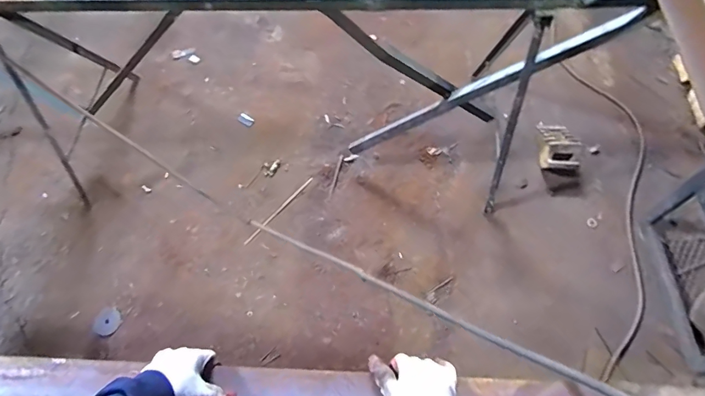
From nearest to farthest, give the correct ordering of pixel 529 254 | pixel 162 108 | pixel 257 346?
pixel 257 346 < pixel 529 254 < pixel 162 108

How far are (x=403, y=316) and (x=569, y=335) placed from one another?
551mm

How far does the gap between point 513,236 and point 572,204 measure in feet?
0.82

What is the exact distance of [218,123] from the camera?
5.875 ft

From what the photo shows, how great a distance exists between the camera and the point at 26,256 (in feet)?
5.03

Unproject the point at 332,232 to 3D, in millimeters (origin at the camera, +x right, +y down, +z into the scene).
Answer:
(-75, 129, 1536)

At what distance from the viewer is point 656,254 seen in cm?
143.6

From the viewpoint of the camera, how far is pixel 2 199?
63.77 inches

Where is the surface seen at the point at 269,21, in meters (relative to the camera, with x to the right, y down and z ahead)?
(-0.423, -0.904, 2.100)

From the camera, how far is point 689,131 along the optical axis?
167.2 cm

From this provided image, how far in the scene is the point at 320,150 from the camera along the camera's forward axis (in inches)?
67.42

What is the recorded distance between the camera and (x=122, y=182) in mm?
1628

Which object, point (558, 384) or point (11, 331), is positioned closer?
point (558, 384)

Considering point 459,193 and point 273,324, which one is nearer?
point 273,324

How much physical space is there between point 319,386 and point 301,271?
2.905 feet

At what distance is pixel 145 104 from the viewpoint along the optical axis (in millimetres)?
1806

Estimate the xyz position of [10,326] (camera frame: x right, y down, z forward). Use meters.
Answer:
(-1.152, 0.434, 1.382)

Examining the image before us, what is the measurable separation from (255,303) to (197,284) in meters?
0.22

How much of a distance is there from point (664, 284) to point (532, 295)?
1.424 feet

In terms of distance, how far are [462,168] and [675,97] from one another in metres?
1.00

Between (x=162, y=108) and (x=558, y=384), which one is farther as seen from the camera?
(x=162, y=108)

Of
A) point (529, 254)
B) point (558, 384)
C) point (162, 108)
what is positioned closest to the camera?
point (558, 384)

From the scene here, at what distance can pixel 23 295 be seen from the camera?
56.03 inches
